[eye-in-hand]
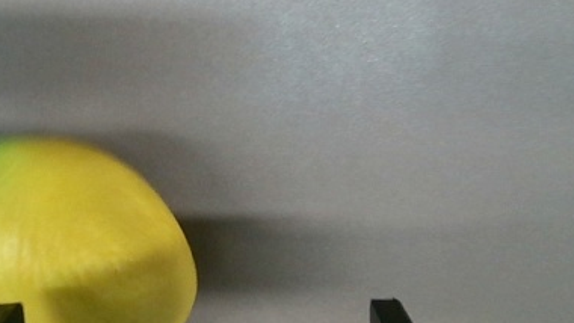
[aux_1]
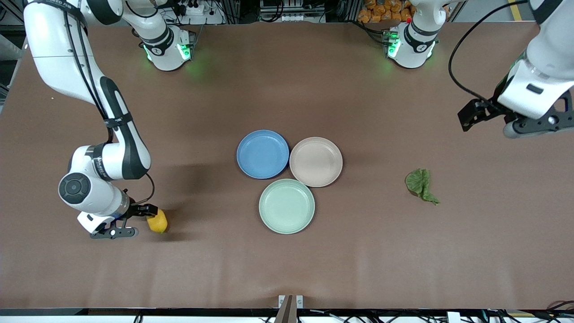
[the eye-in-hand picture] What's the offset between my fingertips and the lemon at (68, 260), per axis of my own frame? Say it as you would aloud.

left thirty-five millimetres, up fifteen millimetres, back three millimetres

